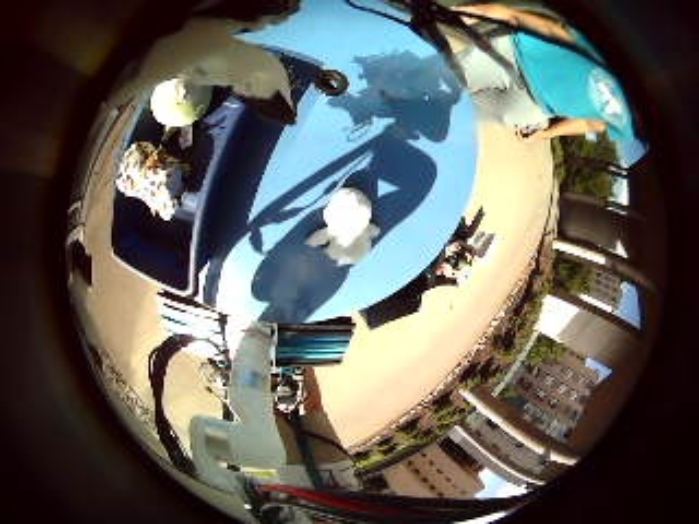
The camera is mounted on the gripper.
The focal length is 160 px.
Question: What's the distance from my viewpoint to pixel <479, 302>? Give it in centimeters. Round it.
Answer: 253 centimeters

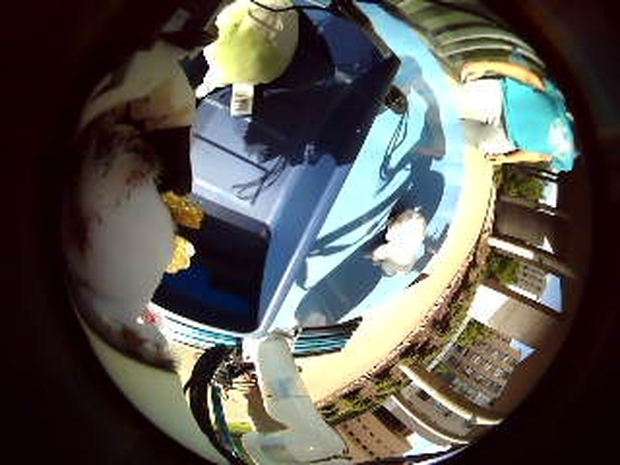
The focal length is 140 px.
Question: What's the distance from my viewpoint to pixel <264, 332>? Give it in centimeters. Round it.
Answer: 12 centimeters

